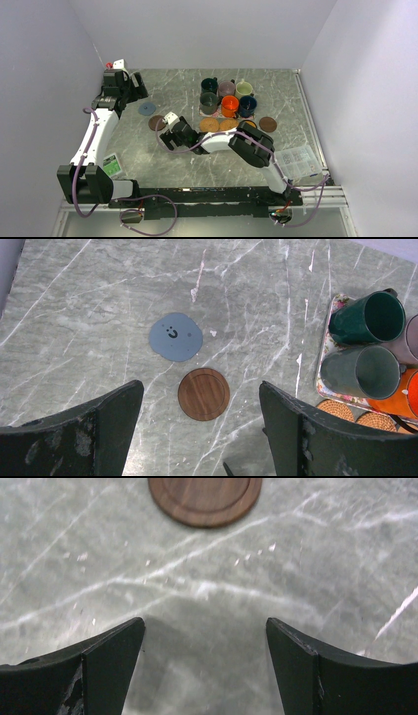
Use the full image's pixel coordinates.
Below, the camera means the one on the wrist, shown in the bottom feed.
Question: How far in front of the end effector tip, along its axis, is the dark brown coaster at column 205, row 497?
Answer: About 8.0 cm, forward only.

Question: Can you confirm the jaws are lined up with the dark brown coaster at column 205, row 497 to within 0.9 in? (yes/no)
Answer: No.

